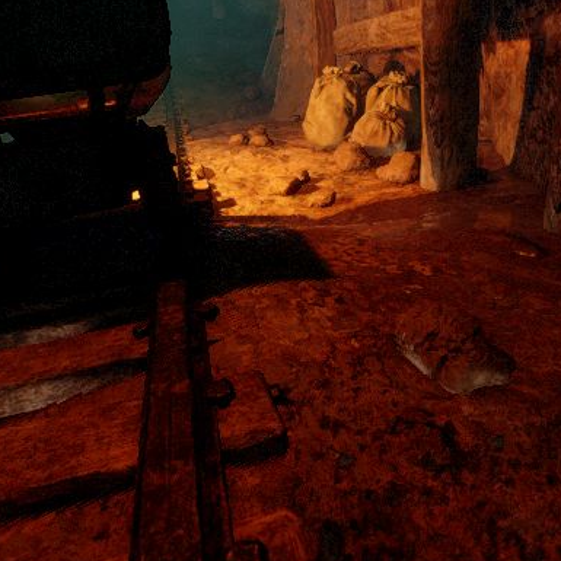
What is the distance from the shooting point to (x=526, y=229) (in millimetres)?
1903

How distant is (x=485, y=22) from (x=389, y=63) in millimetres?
1825

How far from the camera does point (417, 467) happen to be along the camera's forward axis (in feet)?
3.06

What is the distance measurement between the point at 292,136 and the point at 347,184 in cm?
217

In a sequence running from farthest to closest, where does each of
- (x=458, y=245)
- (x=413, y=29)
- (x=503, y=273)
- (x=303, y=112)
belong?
(x=303, y=112) > (x=413, y=29) > (x=458, y=245) > (x=503, y=273)

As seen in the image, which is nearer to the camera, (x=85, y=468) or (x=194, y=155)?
(x=85, y=468)

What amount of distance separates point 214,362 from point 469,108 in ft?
7.14

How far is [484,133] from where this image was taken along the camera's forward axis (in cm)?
383

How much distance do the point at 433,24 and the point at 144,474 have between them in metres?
2.57

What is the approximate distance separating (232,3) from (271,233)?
40.4 ft

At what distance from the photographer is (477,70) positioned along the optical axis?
2.57 meters

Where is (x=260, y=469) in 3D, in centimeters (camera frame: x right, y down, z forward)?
(-4, 38, 94)

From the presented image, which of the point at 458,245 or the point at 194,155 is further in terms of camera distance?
the point at 194,155

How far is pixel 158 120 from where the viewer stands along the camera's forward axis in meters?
7.41

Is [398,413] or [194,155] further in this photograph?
[194,155]

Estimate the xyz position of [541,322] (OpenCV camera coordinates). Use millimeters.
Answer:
(739, 120, 1311)

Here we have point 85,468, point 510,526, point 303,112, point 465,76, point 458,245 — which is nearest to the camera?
point 510,526

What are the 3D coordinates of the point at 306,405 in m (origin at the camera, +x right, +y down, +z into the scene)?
(0.06, 0.29, 1.07)

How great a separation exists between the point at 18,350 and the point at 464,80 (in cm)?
247

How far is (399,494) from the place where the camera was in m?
0.88

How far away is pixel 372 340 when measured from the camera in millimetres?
1277

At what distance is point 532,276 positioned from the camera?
153 cm

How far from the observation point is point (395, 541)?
0.79m
